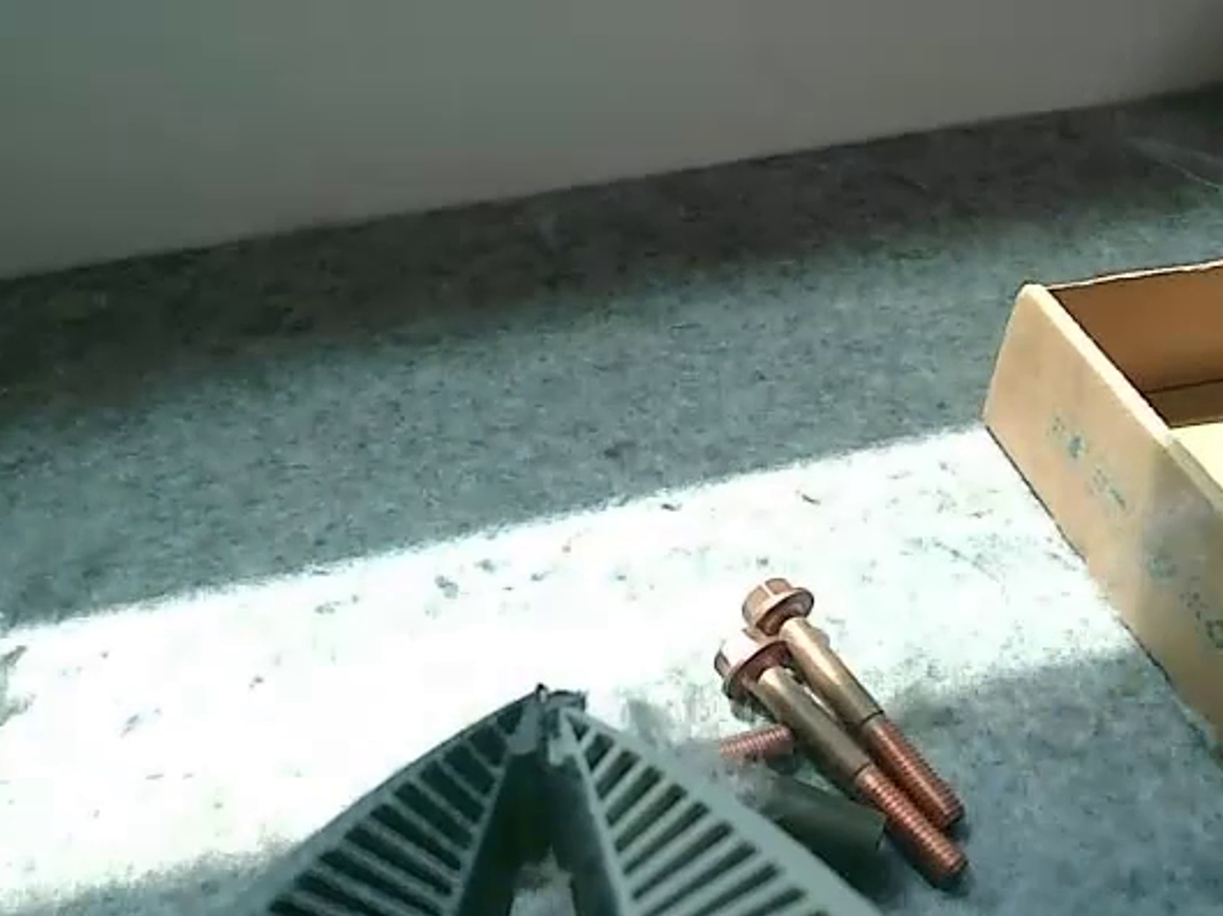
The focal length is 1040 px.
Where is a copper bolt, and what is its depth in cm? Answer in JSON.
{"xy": [780, 607], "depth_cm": 26.8}
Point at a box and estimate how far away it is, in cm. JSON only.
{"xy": [1221, 364], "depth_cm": 34.2}
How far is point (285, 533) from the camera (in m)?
0.311
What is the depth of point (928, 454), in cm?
32.9
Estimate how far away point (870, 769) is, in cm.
24.1
